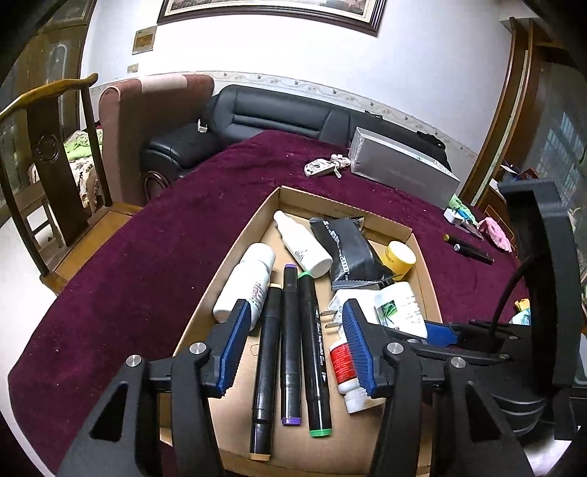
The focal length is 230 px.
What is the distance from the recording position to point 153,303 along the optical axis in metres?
0.155

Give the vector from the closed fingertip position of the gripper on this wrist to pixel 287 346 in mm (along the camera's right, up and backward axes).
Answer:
(-4, -33, -16)

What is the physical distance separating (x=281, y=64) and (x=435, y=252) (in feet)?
5.322

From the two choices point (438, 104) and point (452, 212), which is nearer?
point (452, 212)

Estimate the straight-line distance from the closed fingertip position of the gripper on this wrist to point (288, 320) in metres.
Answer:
0.037

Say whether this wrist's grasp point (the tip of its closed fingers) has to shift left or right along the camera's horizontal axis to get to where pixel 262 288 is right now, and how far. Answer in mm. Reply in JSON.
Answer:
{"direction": "left", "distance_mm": 23}

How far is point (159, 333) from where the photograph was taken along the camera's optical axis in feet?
0.460

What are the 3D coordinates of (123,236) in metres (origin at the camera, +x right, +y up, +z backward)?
(-0.182, 0.013, -0.189)

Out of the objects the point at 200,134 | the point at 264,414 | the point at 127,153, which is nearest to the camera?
the point at 264,414

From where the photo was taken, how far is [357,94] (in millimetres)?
1284

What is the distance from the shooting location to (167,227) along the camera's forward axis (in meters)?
0.221

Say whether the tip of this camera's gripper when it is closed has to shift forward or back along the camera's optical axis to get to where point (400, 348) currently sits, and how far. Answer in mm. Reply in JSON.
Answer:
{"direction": "back", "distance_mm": 56}

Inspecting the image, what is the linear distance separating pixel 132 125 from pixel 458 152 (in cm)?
223.6

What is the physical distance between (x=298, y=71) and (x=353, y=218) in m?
1.549

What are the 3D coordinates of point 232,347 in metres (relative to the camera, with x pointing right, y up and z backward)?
(-0.025, -0.040, -0.082)

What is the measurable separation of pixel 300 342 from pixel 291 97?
4.995 ft

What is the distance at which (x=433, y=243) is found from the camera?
0.350m

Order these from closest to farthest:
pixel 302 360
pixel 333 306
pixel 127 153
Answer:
pixel 302 360, pixel 333 306, pixel 127 153

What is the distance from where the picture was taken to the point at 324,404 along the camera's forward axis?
0.390ft

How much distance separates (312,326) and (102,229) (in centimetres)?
71.2

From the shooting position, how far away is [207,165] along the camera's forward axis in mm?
346

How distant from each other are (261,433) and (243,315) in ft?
0.254

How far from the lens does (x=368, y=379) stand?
0.067 metres

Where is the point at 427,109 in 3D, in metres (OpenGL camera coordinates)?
(1.003, 1.047, -1.223)

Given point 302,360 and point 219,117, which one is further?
point 219,117

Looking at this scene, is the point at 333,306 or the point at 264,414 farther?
the point at 333,306

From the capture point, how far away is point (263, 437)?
0.097 metres
